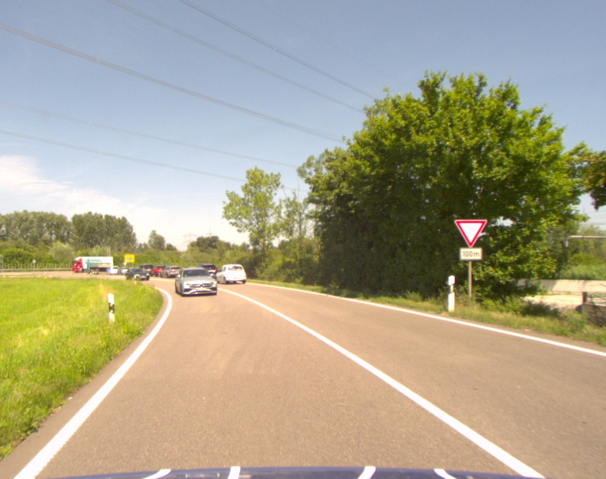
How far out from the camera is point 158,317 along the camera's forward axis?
40.2 feet

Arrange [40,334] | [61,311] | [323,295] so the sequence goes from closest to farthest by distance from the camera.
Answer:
[40,334], [323,295], [61,311]

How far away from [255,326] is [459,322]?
16.7ft

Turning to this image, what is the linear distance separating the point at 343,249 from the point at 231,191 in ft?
58.8

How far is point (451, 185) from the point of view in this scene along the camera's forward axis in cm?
1309

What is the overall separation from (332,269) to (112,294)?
15.7 meters

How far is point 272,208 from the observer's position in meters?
37.8

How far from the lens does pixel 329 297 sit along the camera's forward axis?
17.8 meters

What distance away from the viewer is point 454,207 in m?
14.2

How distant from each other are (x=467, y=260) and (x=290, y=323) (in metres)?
5.00

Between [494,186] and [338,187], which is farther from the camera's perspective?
[338,187]

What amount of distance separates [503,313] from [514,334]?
4.27 metres

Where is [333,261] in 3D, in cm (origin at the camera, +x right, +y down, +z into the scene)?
(157, 130, 2373)

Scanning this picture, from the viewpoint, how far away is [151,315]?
1170 cm

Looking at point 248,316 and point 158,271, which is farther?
point 158,271

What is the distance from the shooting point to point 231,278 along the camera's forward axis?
29.0 metres

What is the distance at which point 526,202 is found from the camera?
1351 cm

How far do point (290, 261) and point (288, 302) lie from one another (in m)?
15.1

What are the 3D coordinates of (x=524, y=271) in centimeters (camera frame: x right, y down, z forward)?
(614, 98, 1261)

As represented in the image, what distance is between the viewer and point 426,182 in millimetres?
14184

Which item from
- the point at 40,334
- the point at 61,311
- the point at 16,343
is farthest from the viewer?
the point at 61,311

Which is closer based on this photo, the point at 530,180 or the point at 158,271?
the point at 530,180

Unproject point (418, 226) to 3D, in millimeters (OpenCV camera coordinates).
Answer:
(4210, -423, 16179)
